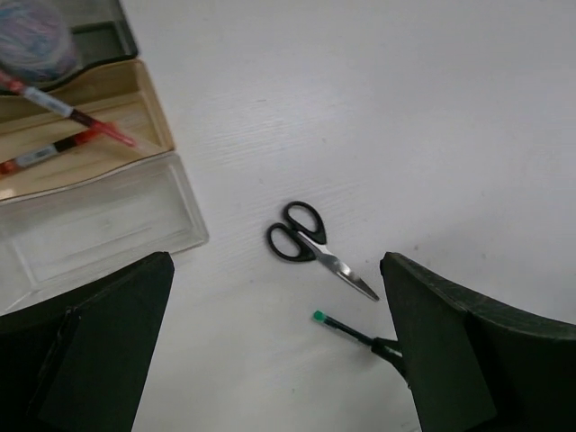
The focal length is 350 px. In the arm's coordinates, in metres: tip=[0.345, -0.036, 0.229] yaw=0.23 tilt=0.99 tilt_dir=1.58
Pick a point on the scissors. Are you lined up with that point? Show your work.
Scissors: at (310, 242)
Where the gripper would land if lowered straight down: (218, 251)
Offset right in the image: about 0.100 m
Offset up in the image: about 0.009 m
Image right, in the arm's axes = (cos(yaw), sin(yaw)) = (cos(0.23), sin(0.23)) = (0.974, 0.228)
Image up, in the arm's axes = (-sin(yaw), cos(yaw)) = (-0.228, 0.974)
Move = offset right * image right + offset up * image up = 0.100 * (0.974, 0.228) + 0.009 * (-0.228, 0.974) = (0.095, 0.032) m
New position = tip + move = (0.345, -0.036) + (0.095, 0.032) = (0.440, -0.004) m
Distance to move = sqrt(0.095^2 + 0.032^2) = 0.100 m
Lined up (within 0.02 m)? 0.100 >= 0.02, so no
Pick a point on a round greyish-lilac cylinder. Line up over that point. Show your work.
Round greyish-lilac cylinder: at (37, 45)
Where the gripper would land if lowered straight down: (218, 251)
Offset right in the image: about -0.145 m
Offset up in the image: about 0.160 m
Image right, in the arm's axes = (cos(yaw), sin(yaw)) = (cos(0.23), sin(0.23)) = (0.974, 0.228)
Image up, in the arm's axes = (-sin(yaw), cos(yaw)) = (-0.228, 0.974)
Move = offset right * image right + offset up * image up = -0.145 * (0.974, 0.228) + 0.160 * (-0.228, 0.974) = (-0.178, 0.123) m
New position = tip + move = (0.345, -0.036) + (-0.178, 0.123) = (0.167, 0.087) m
Distance to move = sqrt((-0.178)^2 + 0.123^2) = 0.216 m
Lined up to begin with (within 0.02 m)? 0.216 >= 0.02, so no
